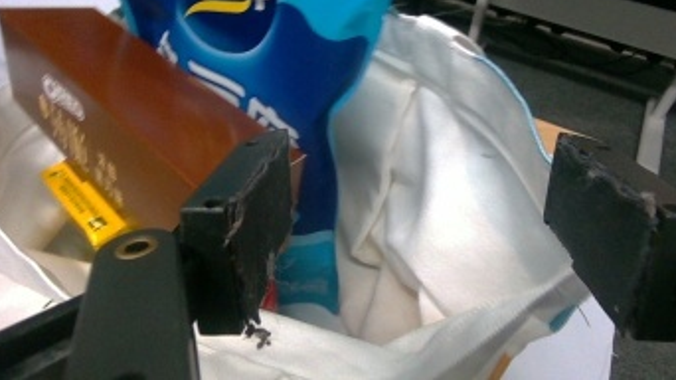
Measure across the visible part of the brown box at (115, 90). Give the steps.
Real size ≈ 6.6 cm
Endpoints: (67, 155), (149, 45)
Size in the image = √((149 - 67)² + (155 - 45)²) = 137 px
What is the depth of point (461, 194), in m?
0.193
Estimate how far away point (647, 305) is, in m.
0.070
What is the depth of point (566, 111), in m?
1.605
